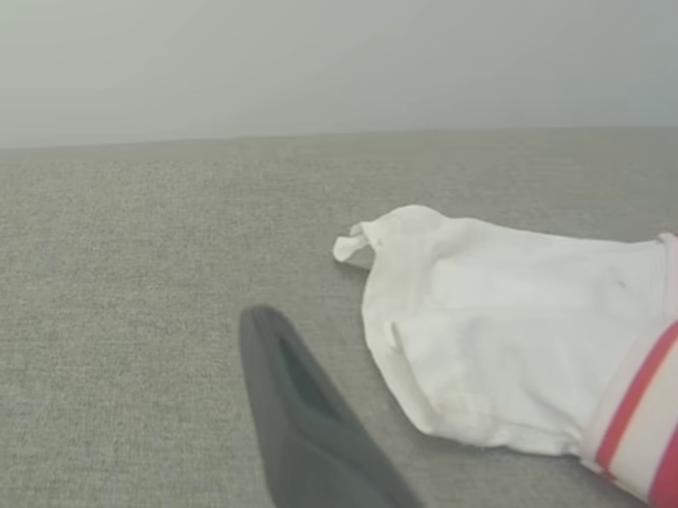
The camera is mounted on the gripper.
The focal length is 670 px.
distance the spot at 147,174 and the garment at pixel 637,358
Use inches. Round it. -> 10
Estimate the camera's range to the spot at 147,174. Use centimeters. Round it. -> 37
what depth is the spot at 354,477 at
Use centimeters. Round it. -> 7
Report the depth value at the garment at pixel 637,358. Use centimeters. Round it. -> 21
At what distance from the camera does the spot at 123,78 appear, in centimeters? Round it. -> 56
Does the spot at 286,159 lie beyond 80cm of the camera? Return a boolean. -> false
